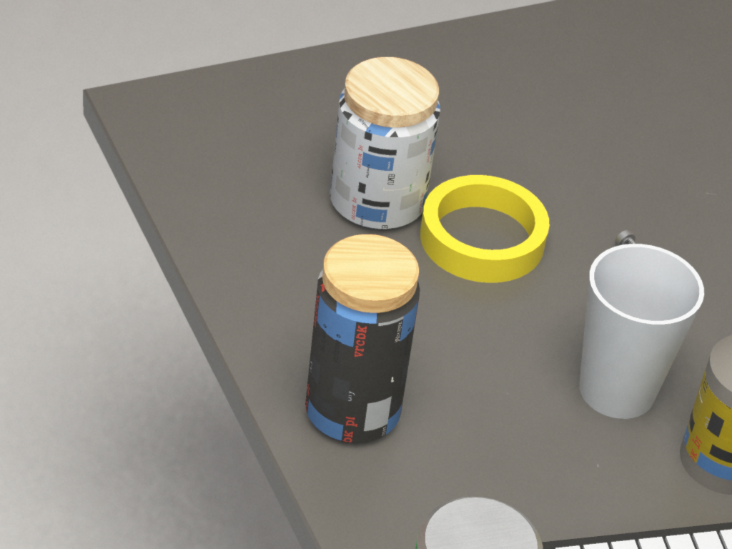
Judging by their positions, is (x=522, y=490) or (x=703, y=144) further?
(x=703, y=144)

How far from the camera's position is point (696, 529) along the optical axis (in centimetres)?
118.5

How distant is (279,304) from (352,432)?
0.146m

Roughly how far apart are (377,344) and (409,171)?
9.04 inches

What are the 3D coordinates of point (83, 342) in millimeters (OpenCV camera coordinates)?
(-336, 80, 2128)

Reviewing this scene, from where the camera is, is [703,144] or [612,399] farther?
[703,144]

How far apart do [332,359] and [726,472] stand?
0.281m

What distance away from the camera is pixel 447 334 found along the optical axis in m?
1.316

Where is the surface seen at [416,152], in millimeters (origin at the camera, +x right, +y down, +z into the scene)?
(38, -91, 1340)

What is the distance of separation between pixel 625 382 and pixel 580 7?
1.675ft

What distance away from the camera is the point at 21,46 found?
2531 millimetres

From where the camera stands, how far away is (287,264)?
135.4cm

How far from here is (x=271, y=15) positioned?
2.640 m

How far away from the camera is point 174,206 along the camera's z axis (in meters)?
1.389

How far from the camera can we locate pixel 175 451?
2.019 m

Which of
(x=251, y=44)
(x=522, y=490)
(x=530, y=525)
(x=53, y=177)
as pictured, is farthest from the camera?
(x=251, y=44)

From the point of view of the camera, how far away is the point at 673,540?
3.848ft
